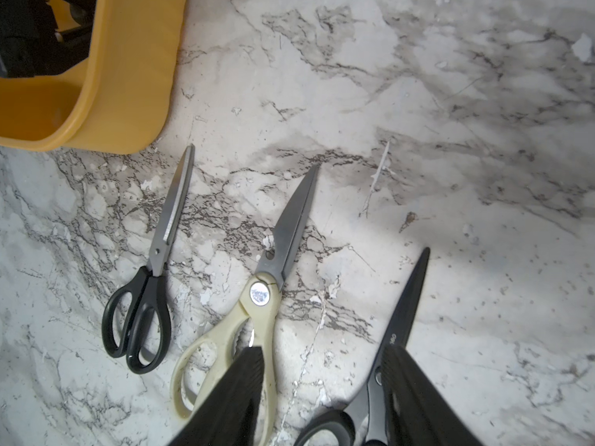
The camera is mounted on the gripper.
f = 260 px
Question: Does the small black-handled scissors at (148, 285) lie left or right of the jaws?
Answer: Left.

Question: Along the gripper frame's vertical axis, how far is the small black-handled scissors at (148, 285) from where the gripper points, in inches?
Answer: Down 1.8 inches.

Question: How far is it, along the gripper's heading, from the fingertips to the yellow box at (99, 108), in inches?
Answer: 3.9 inches.

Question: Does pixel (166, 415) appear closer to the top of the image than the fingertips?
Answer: No.

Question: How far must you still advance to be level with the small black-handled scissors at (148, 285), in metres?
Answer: 0.092 metres.

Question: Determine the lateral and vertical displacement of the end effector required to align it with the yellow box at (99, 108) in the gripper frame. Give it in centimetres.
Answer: Left 12.6 centimetres, then up 7.2 centimetres.

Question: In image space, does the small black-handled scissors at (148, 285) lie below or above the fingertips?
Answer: Above.

